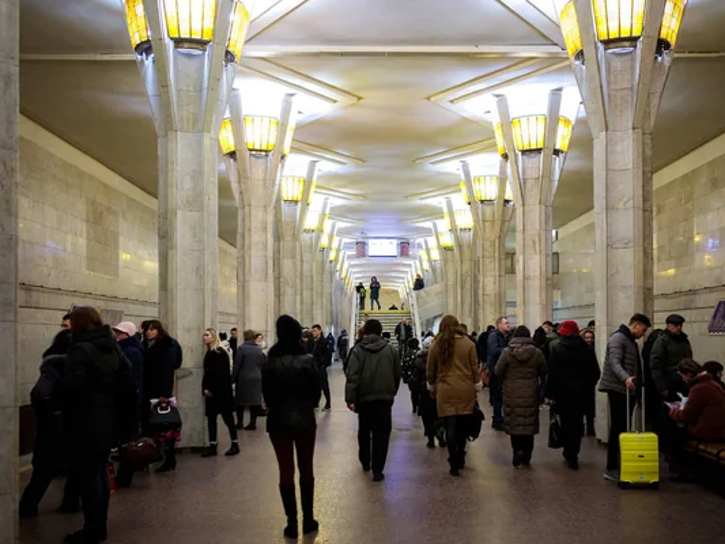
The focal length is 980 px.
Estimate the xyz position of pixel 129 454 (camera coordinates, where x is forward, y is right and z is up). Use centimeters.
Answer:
(852, -202, -159)

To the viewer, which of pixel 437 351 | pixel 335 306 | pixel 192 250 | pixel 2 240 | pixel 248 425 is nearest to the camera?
pixel 2 240

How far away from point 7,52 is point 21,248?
39.1ft

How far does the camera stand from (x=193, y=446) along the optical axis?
39.9 feet

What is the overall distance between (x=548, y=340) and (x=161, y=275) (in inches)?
248

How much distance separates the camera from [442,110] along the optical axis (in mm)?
22482

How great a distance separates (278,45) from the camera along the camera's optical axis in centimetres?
1689

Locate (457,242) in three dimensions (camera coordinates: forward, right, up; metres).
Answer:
(39.03, 3.80, 1.17)

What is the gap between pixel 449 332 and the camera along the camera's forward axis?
10.0m

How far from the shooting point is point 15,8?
19.2 ft

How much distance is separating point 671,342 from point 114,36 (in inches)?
372

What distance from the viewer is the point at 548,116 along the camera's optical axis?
21022 mm

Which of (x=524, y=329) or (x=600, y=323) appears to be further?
(x=600, y=323)

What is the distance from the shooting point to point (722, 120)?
19.9m

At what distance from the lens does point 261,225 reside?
21868 millimetres

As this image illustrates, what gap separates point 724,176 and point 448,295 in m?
26.5

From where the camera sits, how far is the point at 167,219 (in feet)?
40.6

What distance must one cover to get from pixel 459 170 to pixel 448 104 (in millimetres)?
9557

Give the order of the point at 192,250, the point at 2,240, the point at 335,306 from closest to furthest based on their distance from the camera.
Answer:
1. the point at 2,240
2. the point at 192,250
3. the point at 335,306

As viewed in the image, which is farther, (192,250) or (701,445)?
(192,250)

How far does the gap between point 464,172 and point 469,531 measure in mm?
23567

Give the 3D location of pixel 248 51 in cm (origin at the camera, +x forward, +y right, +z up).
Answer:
(1694, -197, 382)

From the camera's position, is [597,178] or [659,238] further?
[659,238]
